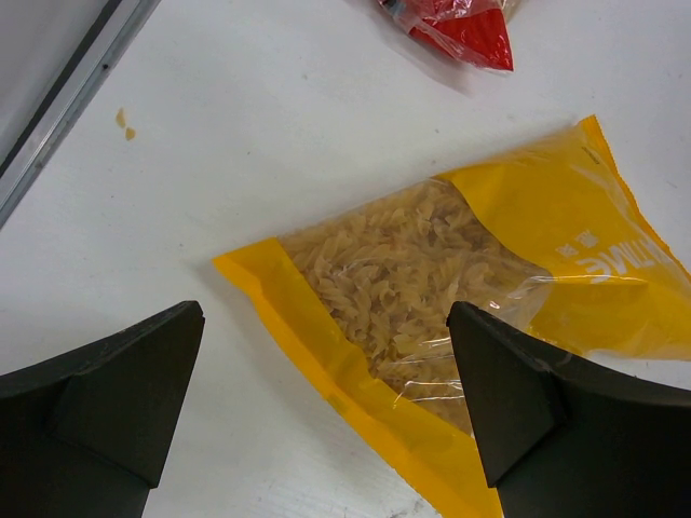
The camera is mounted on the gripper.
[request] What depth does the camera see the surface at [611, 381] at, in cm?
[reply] 8
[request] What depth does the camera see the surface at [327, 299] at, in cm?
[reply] 21
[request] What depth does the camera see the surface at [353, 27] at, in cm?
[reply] 29
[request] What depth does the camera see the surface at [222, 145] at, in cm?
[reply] 26
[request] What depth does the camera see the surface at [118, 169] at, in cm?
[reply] 24
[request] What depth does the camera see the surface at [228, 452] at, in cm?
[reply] 23
